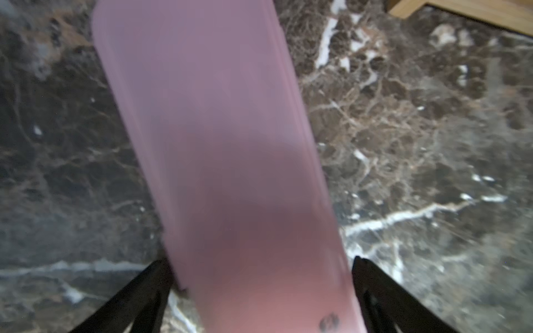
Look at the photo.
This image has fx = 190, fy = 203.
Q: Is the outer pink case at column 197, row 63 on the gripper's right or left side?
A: Left.
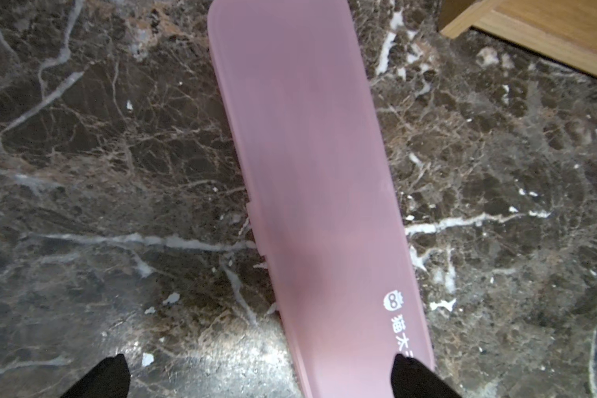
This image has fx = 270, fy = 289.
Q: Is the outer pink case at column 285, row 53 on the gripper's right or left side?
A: Right.
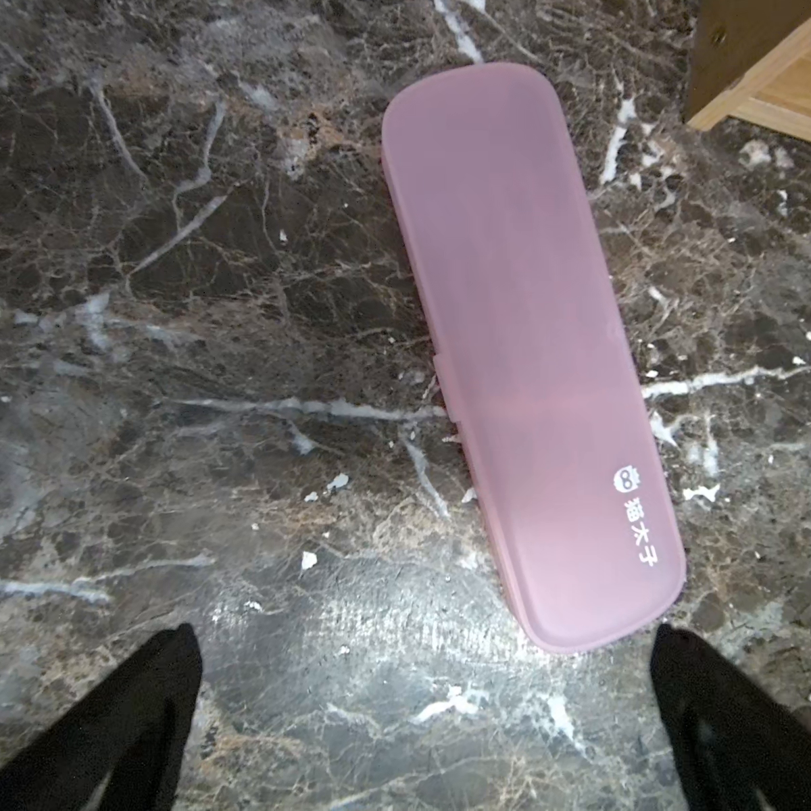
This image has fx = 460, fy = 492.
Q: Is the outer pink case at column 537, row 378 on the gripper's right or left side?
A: Right.
